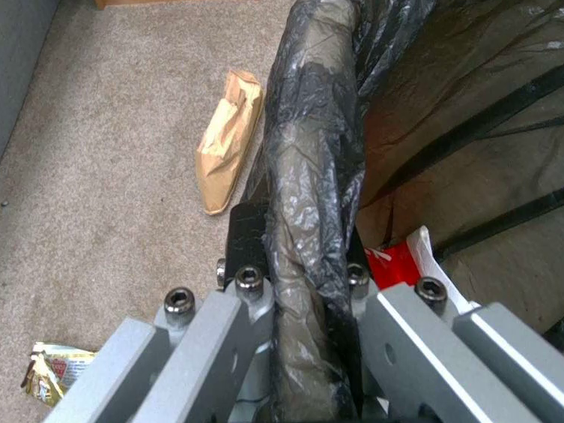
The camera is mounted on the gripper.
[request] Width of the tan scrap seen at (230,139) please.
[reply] Approx. 7.2 centimeters.
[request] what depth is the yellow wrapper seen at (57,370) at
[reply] Approx. 44.9 centimeters.
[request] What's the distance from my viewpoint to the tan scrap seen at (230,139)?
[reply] Approx. 54.9 centimeters.
